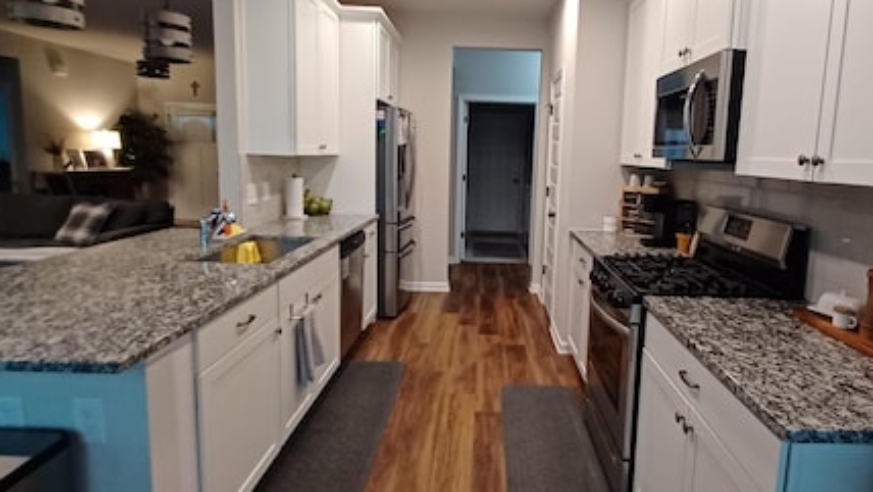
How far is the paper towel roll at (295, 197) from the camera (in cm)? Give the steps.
Edge pixels: (294, 174), (294, 219)
True span ≈ 31.3 cm
Apparent span = 219 − 174 = 45 px
Focal length ≈ 480 px
Depth = focal length × true span ÷ apparent span = 480 × 31.3 ÷ 45 = 333.9 cm
